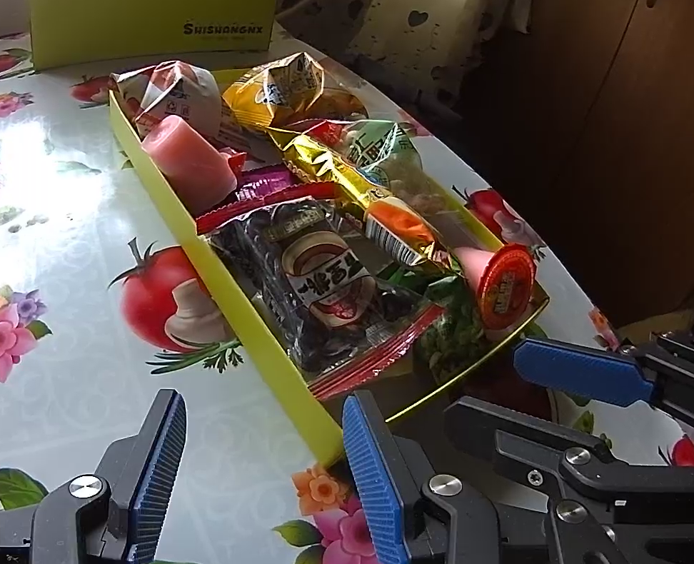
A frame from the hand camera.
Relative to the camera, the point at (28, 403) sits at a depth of 13.8 cm.
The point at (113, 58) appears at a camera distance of 37.0 cm.
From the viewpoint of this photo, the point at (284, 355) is 15.6 cm away.
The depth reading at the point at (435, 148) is 37.7 cm.
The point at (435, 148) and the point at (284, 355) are 28.5 cm apart.
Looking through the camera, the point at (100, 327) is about 17.3 cm away.
